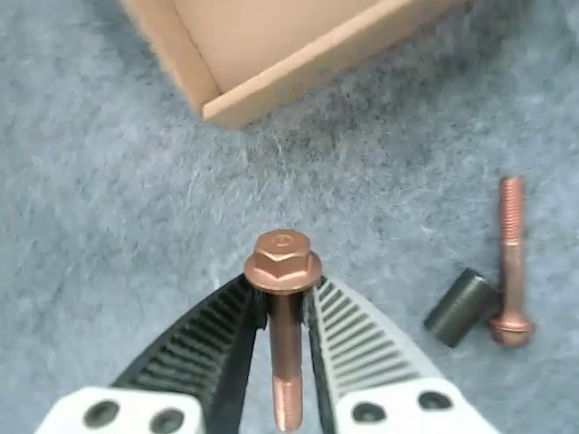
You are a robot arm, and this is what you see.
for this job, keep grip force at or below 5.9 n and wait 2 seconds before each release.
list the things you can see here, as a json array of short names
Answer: ["copper-coloured bolt", "copper-coloured bolt", "black cylindrical sleeve", "tan box", "gripper fingers", "mottled grey surface"]
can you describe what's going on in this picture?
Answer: a gripper with ridged fingers is holding a copper-coloured flanged hex bolt over a mottled blue-grey surface. another similar bolt lies off to the right beside a short black cylinder. part of a tan, open box shows at the top.
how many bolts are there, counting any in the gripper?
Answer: two bolts
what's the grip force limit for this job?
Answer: the grip force limit is 5.9 n.
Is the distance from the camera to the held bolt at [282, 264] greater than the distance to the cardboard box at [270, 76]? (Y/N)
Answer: N
